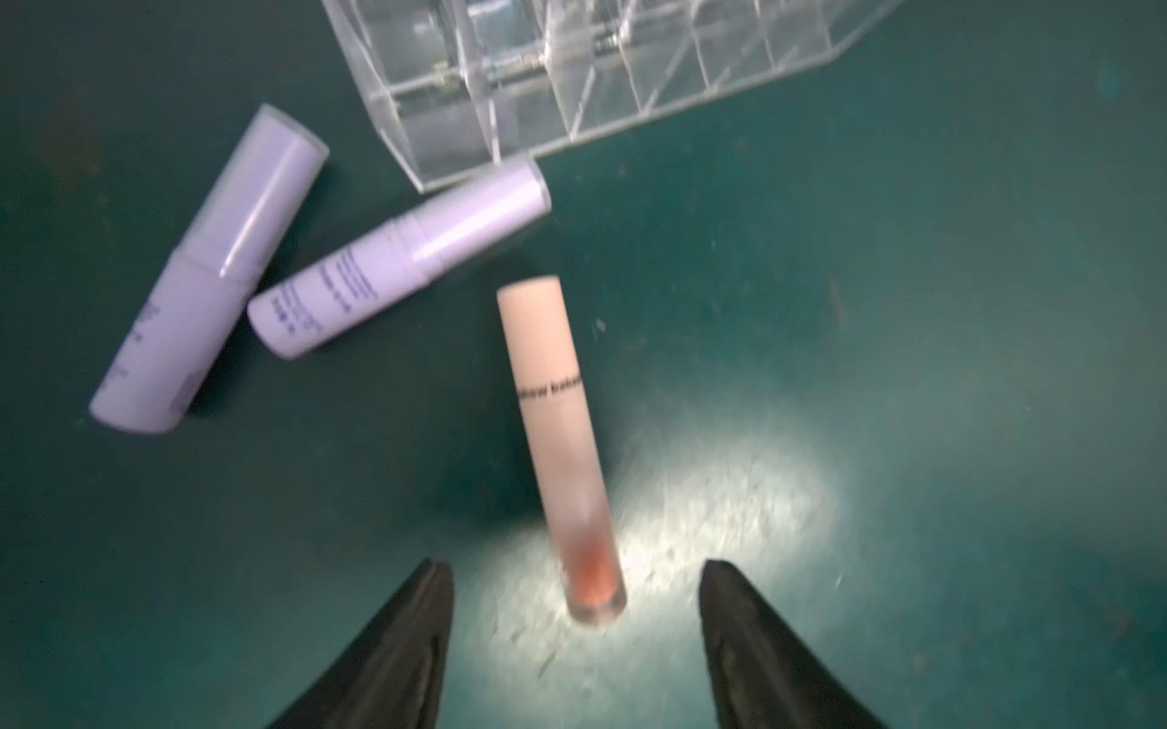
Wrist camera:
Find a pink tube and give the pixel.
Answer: (548, 403)
